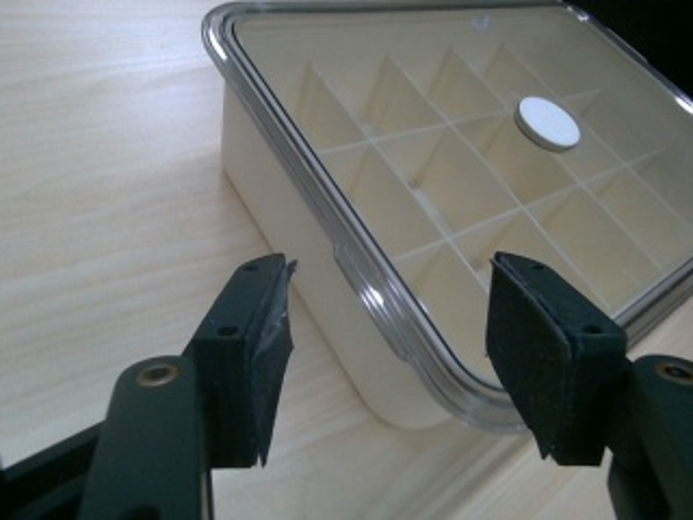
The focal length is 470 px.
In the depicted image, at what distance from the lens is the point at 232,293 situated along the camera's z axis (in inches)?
3.36

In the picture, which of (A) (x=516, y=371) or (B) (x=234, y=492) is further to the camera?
(B) (x=234, y=492)

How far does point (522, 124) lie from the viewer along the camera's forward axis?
9.16 inches

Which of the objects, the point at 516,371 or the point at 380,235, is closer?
the point at 516,371

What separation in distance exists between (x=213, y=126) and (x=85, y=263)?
0.110 m

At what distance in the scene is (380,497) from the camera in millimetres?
190

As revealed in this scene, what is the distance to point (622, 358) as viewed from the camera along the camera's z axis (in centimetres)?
7.0

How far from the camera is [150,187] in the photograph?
23.4 centimetres

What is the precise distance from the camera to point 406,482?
19.7 centimetres

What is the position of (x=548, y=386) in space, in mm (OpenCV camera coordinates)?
(33, 21, 77)

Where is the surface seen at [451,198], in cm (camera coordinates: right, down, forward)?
(6.1, -3.6, 27.5)

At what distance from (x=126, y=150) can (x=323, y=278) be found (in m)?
0.131

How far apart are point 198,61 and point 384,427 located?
0.246 metres

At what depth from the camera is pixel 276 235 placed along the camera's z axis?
0.729 ft

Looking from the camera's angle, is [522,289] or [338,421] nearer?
[522,289]

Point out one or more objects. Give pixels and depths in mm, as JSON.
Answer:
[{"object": "disc", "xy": [548, 122], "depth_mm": 235}]

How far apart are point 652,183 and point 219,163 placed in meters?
0.274

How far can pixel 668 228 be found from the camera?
0.915 feet
